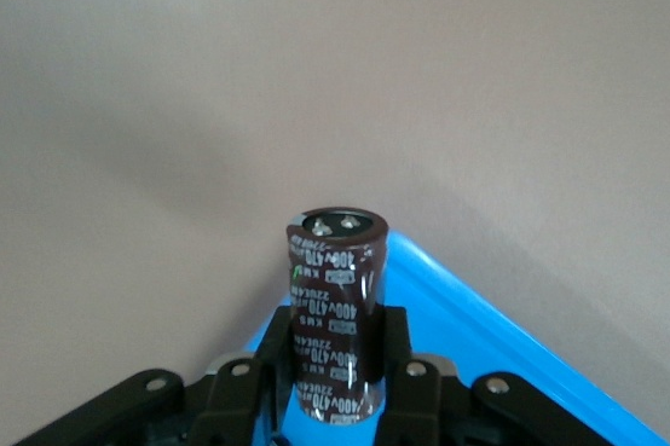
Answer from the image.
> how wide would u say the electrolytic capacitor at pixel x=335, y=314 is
I'd say 0.027 meters.
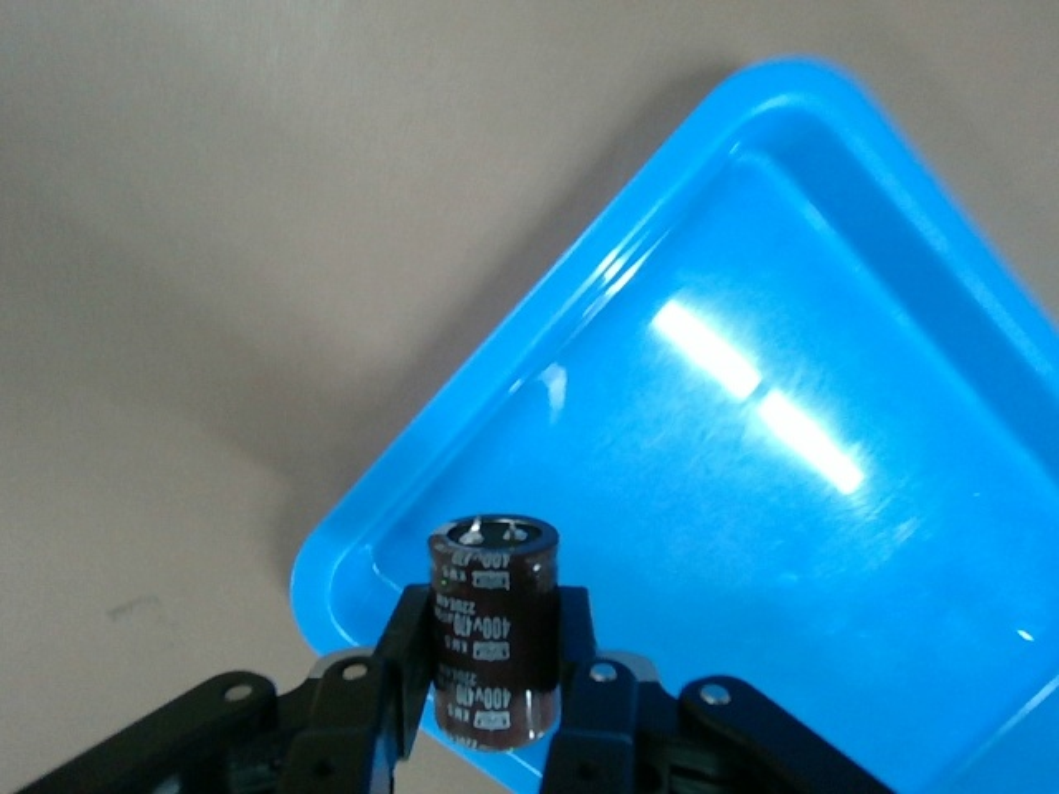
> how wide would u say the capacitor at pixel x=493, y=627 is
I'd say 0.027 meters.
